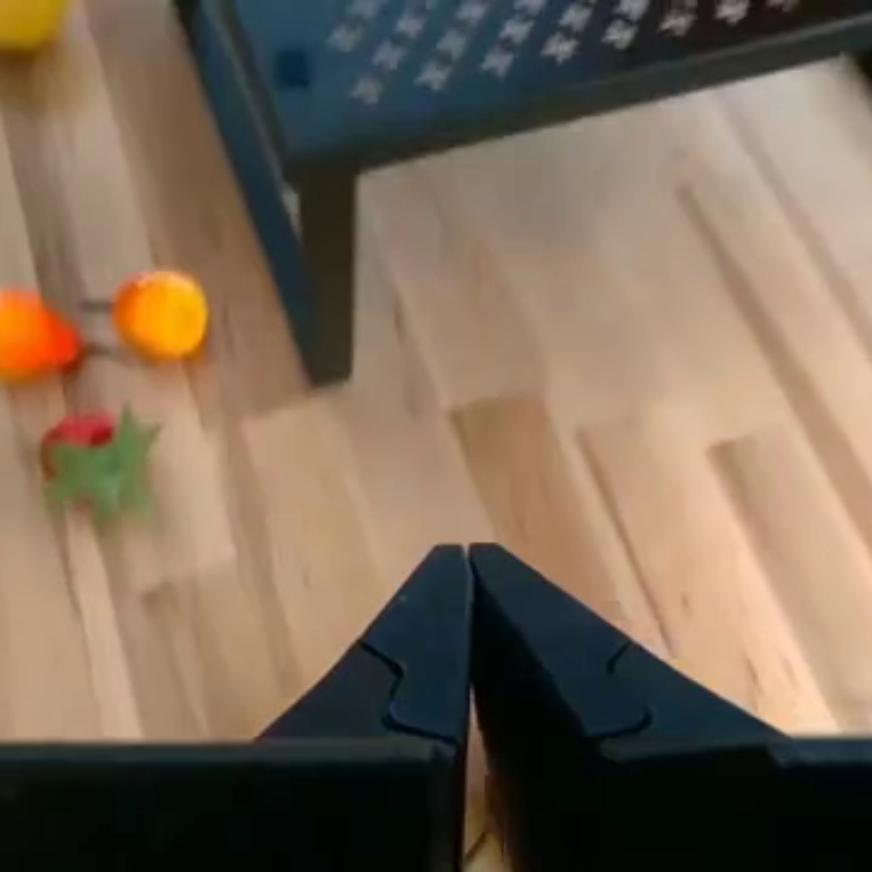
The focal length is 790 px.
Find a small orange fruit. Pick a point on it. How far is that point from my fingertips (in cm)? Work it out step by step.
Where the fingertips would meet: at (479, 573), depth ≈ 10.9 cm
Small orange fruit: at (158, 306), depth ≈ 27.5 cm
Ahead = object depth − fingertip depth = 27.5 − 10.9 = 16.6 cm
Right of the fingertips ≈ -9.6 cm
Down from the fingertips ≈ -6.5 cm
Distance = √(ahead² + right² + down²) = √(16.6² + (-9.6)² + (-6.5)²) = 20.2 cm
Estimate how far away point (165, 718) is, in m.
0.254
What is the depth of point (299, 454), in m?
0.288
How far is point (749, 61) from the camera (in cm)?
19.4
